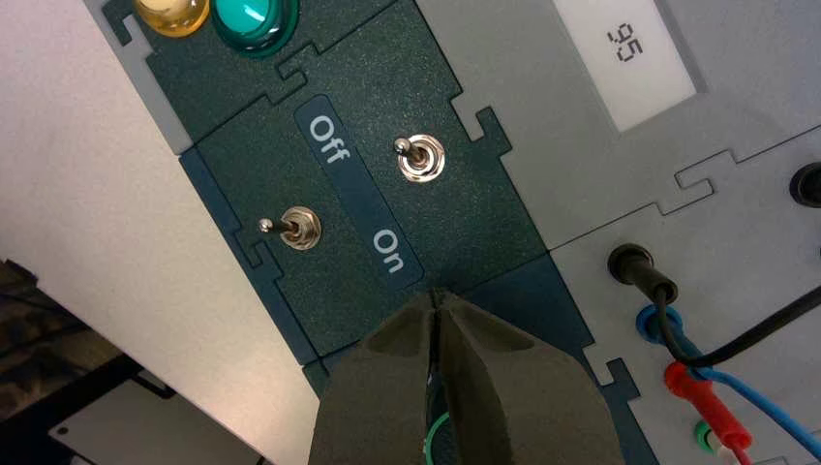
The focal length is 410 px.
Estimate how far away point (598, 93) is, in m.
0.131
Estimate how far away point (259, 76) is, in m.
0.150
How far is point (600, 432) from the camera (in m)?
0.070
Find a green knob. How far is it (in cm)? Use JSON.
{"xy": [255, 23], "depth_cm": 13.9}
